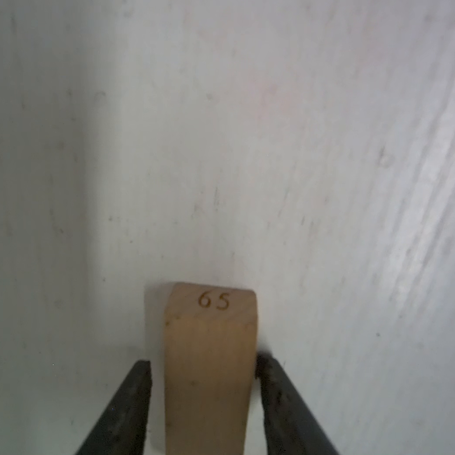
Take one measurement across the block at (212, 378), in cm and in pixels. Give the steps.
Physical size: about 2.5 cm
Endpoints: (164, 378), (253, 378)
Apparent size = 253 - 164 = 89 px
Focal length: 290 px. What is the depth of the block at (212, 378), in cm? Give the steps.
Distance = focal length * physical size / apparent size = 290 * 2.5 / 89 = 8.1 cm
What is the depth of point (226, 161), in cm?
7.3
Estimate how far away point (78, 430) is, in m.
0.114
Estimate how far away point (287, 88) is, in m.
0.066
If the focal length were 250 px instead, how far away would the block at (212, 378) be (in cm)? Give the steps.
Distance = focal length * physical size / apparent size = 250 * 2.5 / 89 = 7.0 cm
